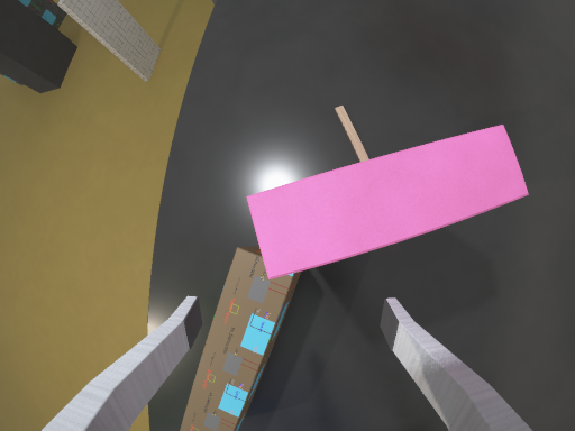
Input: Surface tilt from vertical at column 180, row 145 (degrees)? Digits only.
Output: 90
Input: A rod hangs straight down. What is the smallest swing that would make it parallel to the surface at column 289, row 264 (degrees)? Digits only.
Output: 90
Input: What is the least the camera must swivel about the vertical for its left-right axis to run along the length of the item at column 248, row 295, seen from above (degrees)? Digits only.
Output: 70
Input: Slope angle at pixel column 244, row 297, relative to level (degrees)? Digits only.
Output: 0
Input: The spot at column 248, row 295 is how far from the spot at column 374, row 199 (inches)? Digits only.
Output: 6.4
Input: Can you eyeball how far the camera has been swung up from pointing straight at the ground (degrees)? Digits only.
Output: 10
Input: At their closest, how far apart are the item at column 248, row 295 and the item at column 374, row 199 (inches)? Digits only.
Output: 0.3
